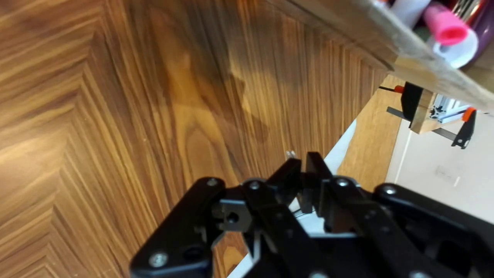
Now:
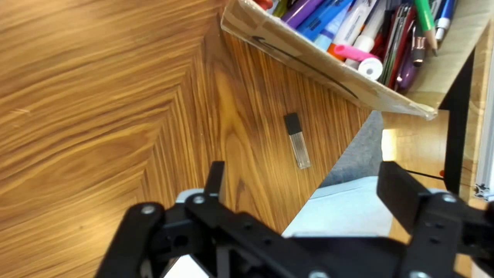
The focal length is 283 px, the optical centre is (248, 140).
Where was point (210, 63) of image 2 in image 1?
[143, 12]
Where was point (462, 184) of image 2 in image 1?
[419, 106]
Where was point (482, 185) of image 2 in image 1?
[439, 107]
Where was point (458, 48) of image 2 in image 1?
out of view
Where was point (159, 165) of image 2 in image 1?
[79, 195]
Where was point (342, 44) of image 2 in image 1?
out of view
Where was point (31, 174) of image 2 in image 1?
out of view
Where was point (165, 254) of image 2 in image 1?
on the gripper
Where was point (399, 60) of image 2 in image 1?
[480, 15]
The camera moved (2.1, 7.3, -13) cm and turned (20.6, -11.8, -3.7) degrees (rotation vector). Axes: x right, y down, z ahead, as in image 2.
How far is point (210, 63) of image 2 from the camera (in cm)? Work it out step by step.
In image 1: (143, 12)
Lens distortion: small
Without the rotation = (143, 12) rotated by (-20.6, 11.8, 3.7) degrees = (216, 121)
Shift in y = 121 - 63 = 58 px
Pixels from centre = 121 - 140 = -19 px
Depth = (focal length · move down - pixels from centre · move ahead) / shift = (283 · 7.3 - (-19) · (-13)) / 58 = (2065.9 - 247) / 58 = 1818.9 / 58 = 31.4 cm
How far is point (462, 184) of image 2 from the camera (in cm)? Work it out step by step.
In image 1: (419, 106)
Lens distortion: small
Without the rotation = (419, 106) rotated by (-20.6, 11.8, 3.7) degrees = (518, 229)
Shift in x = 518 - 462 = 56 px
Pixels from centre = 518 - 248 = 270 px
Depth = (focal length · move right - pixels from centre · move ahead) / shift = (283 · 2.1 - 270 · (-13)) / 56 = (594.3 - (-3510)) / 56 = 4104.3 / 56 = 73.3 cm
